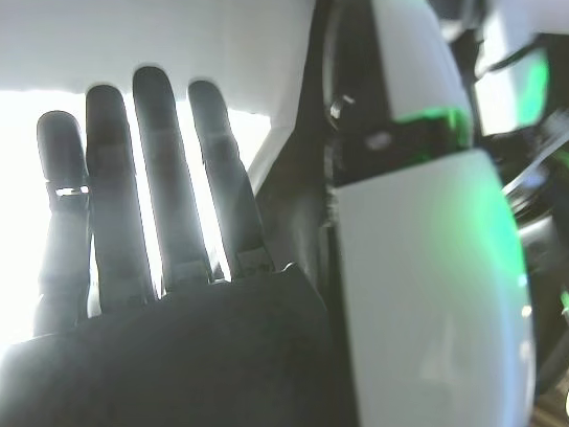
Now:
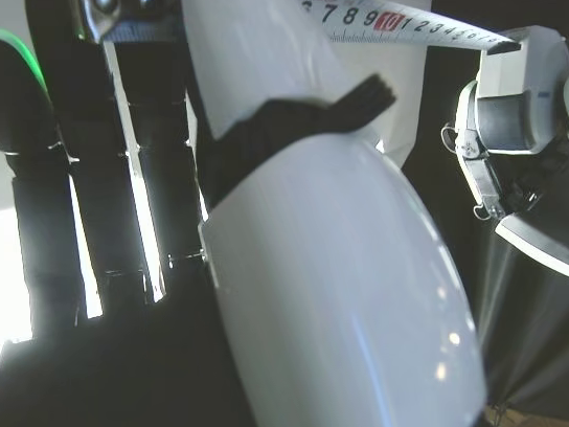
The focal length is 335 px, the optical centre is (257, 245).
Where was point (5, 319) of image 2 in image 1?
out of view
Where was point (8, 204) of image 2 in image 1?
out of view
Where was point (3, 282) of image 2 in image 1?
out of view
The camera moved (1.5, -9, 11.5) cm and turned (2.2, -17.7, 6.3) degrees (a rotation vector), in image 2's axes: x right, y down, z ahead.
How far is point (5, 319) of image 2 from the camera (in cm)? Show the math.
Match in image 1: out of view, so can't triangulate
Depth: about 34.2 cm
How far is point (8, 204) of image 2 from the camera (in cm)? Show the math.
Match in image 1: out of view, so can't triangulate
Depth: about 28.8 cm
